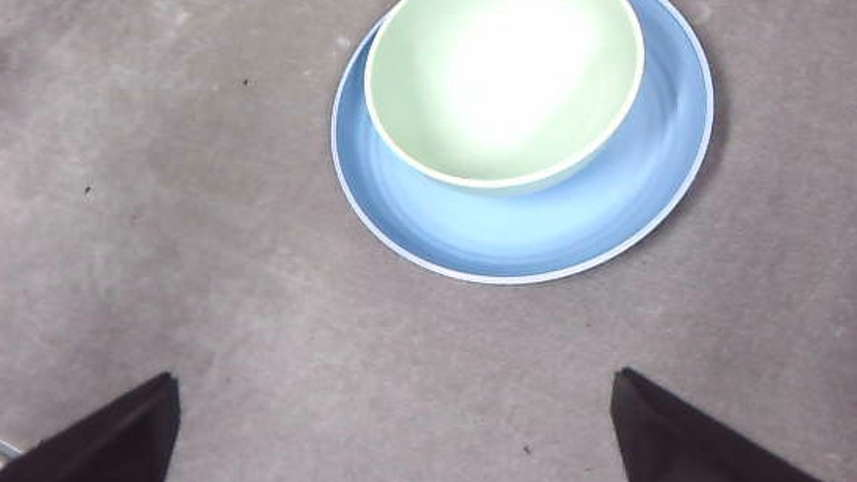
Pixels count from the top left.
### Are the gripper and the plate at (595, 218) aligned to within 5 centimeters? Return a boolean.
False

### Depth to the plate, please. Roughly is fine.
Depth: 36 centimeters.

